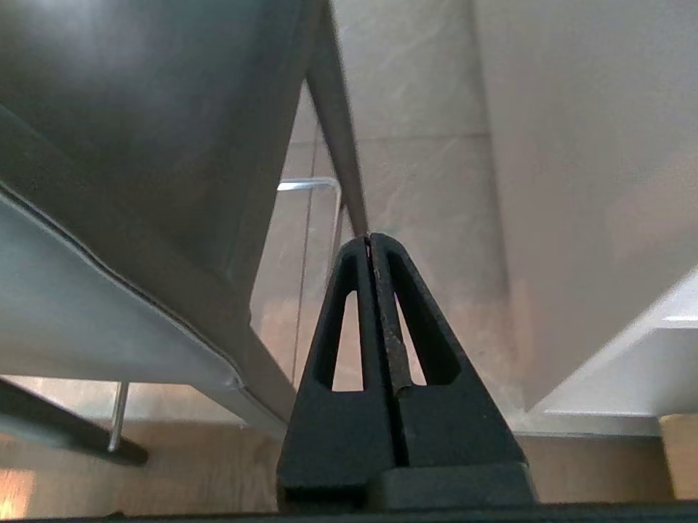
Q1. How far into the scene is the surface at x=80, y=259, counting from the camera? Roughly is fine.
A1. ~0.16 metres

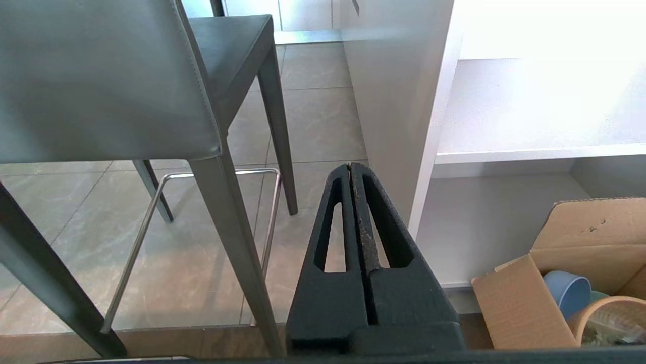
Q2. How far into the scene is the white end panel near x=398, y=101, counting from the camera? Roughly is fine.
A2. ~0.59 metres

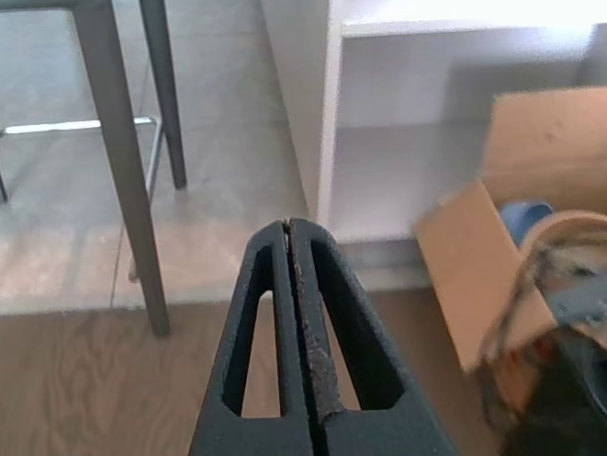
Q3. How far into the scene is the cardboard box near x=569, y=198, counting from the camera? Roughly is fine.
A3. ~1.00 metres

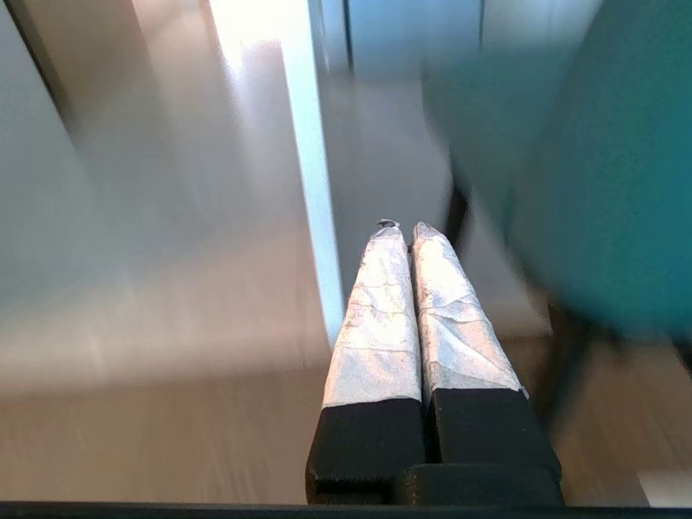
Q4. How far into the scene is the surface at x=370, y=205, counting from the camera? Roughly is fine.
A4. ~1.41 metres

